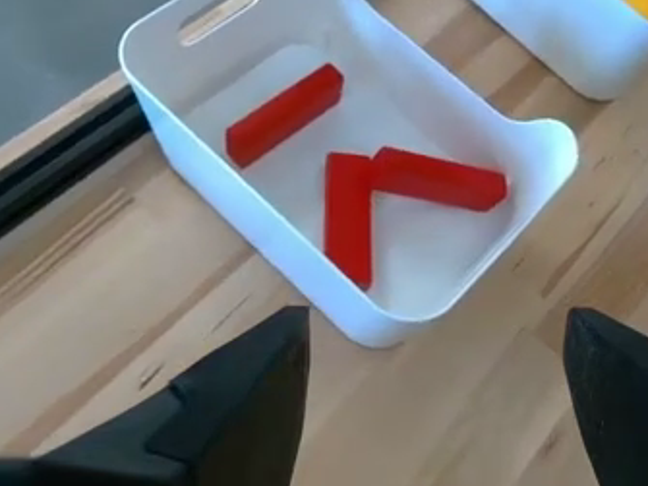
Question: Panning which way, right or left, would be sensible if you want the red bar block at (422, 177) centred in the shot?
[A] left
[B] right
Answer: [B]

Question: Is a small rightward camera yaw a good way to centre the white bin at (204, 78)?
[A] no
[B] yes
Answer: [A]

